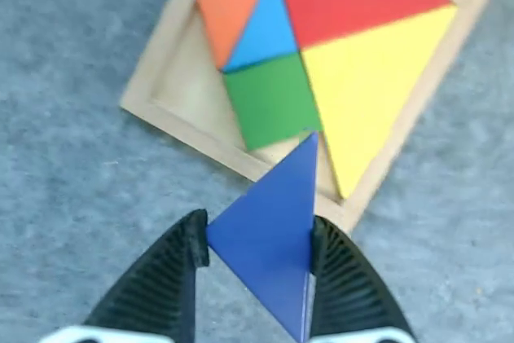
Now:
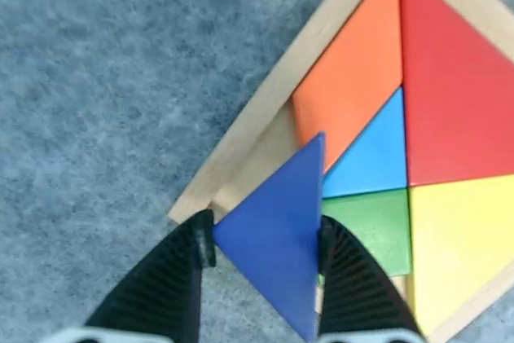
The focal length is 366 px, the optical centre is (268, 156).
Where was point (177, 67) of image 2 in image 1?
out of view
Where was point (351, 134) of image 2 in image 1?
[245, 15]
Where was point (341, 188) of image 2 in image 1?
[247, 61]
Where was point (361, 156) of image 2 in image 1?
[256, 31]
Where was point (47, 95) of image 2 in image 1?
[27, 32]
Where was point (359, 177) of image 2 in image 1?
[259, 49]
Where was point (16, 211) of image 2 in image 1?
[5, 133]
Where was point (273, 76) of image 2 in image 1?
out of view
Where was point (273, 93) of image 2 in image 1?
out of view
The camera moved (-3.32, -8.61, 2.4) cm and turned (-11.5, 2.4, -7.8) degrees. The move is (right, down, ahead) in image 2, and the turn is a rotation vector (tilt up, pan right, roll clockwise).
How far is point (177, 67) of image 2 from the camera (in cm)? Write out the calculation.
Match in image 1: out of view, so can't triangulate
Depth ≈ 12.5 cm
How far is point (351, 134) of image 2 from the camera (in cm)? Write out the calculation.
Match in image 1: (245, 15)
Lens distortion: small
With the camera's turn undone = (245, 15) rotated by (11.5, -2.4, 7.8) degrees = (253, -81)
Disparity in y = -81 - 134 = -215 px
Pixels from centre = -81 - 156 = -237 px
Depth = (focal length × move down - pixels from centre × move ahead) / disparity = (366 × (-8.61) - (-237) × 2.4) / (-215) = (-3151.26 - (-568.8)) / (-215) = -2582.46 / (-215) = 12.0 cm
